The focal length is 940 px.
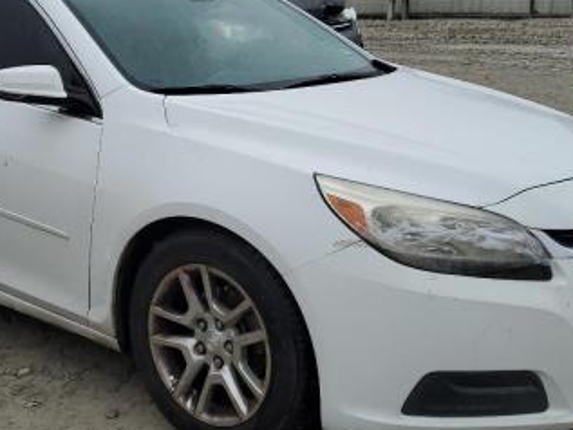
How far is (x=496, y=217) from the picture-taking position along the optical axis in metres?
2.56

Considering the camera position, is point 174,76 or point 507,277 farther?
point 174,76

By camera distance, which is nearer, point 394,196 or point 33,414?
point 394,196

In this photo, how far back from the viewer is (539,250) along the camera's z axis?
255 centimetres

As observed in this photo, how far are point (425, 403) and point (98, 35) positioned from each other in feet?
5.59

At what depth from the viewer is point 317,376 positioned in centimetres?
268

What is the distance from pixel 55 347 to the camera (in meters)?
3.74

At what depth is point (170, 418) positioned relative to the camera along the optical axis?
9.90 feet

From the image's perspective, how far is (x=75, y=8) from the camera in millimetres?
3376

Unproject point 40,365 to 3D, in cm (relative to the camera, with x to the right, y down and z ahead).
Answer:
(-94, 58, 359)

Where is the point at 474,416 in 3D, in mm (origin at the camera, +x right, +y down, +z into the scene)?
(507, 544, 2586)

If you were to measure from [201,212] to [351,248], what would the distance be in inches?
19.0

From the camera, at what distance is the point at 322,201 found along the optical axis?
2582 mm

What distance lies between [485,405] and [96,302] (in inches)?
51.0

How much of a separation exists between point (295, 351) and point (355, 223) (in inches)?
15.9

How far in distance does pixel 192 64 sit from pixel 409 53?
1071cm

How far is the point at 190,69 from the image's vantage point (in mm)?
3305

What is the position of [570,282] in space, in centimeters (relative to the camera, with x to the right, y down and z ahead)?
(76, 18, 256)

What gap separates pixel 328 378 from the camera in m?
2.62

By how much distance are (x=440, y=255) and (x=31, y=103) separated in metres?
1.51

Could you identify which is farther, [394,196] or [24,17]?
[24,17]
